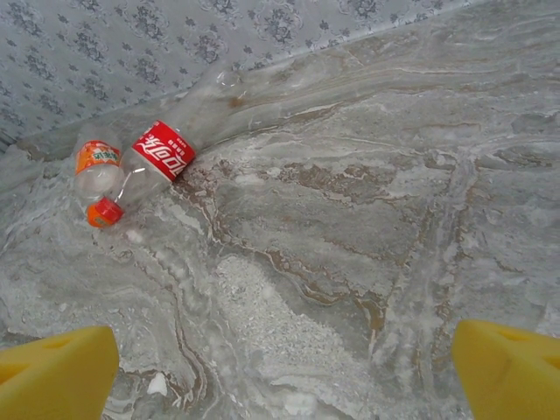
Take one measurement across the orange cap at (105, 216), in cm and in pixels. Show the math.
True size ≈ 3.1 cm
Edge pixels: (93, 204), (112, 223)
Size in pixels = sqrt((112 - 93)^2 + (223 - 204)^2) = 27 px
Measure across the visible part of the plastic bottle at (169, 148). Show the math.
True size ≈ 26.4 cm
Edge pixels: (92, 225), (240, 78)
Size in pixels = sqrt((240 - 92)^2 + (225 - 78)^2) = 209 px
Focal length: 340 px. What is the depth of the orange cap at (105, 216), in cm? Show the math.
Depth = focal length * true size / size in pixels = 340 * 3.1 / 27 = 39.0 cm
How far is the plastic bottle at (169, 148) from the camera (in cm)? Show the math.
Depth = focal length * true size / size in pixels = 340 * 26.4 / 209 = 42.9 cm
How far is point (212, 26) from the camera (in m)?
0.473
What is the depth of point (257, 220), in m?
0.351
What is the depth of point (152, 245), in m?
0.391
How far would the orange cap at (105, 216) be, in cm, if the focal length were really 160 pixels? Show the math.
Depth = focal length * true size / size in pixels = 160 * 3.1 / 27 = 18.4 cm
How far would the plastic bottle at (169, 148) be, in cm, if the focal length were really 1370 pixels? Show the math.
Depth = focal length * true size / size in pixels = 1370 * 26.4 / 209 = 173.1 cm
